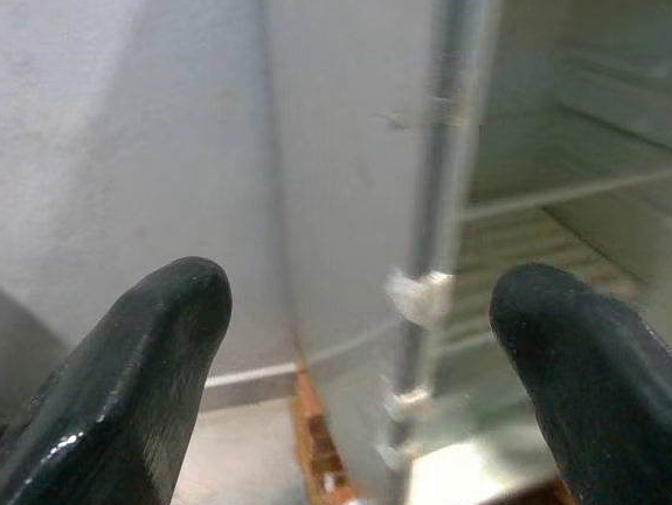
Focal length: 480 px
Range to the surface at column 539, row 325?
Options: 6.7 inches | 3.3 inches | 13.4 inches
3.3 inches

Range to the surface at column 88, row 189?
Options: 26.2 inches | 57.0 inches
26.2 inches

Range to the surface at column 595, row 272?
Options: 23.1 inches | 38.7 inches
23.1 inches

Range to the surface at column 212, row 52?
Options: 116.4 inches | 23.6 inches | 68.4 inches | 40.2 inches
23.6 inches

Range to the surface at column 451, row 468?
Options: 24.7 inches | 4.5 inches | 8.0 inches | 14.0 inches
24.7 inches

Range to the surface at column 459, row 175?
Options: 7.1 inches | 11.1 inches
11.1 inches

